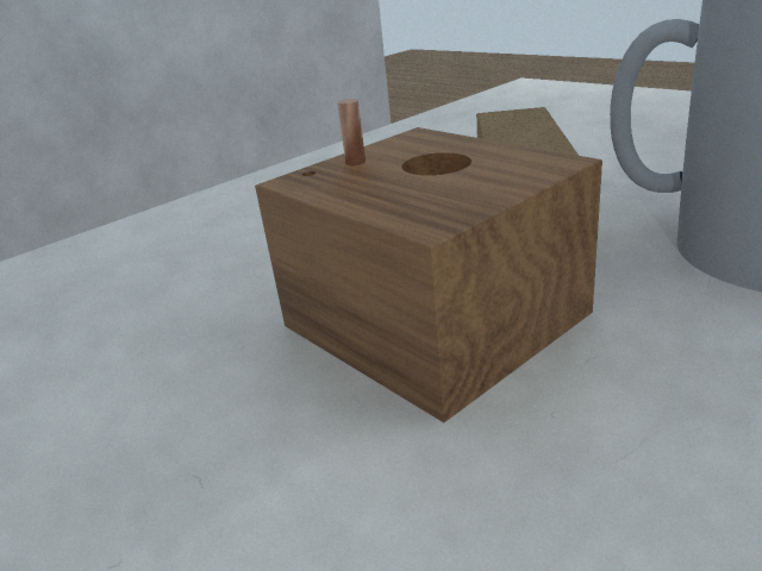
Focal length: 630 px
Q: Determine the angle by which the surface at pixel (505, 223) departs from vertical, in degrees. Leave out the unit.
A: 0
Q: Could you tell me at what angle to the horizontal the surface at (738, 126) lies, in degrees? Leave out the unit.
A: 89
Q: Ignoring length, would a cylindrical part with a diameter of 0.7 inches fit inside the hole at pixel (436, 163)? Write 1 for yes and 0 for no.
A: 1
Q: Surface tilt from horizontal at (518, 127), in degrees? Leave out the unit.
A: 0
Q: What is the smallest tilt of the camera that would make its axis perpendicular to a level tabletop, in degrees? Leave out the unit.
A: 61
